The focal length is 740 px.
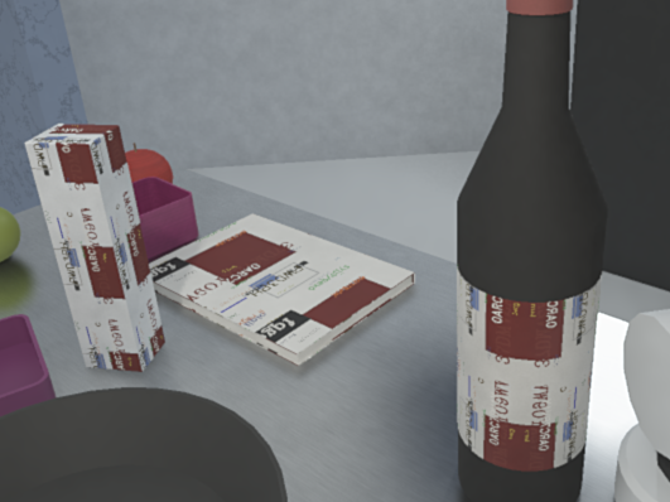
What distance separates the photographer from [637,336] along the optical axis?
386 mm

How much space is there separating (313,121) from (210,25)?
21.07 inches

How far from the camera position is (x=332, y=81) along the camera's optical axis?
112.40 inches

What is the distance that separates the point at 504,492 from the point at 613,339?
204 mm

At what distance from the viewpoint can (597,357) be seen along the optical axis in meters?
0.552

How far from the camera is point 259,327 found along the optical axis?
1.986 ft

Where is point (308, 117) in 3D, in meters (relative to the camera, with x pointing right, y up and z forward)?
(-0.106, 0.532, 2.928)

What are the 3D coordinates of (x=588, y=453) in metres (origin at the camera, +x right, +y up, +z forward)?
(0.162, -0.129, 0.469)

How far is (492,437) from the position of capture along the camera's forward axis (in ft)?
1.333

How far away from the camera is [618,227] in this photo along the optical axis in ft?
6.535

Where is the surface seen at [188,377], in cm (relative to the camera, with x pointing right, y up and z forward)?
(-11.1, -9.6, 57.4)

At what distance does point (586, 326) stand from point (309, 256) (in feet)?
1.201

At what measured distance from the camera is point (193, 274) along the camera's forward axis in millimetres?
691

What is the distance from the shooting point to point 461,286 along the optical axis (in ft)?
1.269

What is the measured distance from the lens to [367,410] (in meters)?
0.524
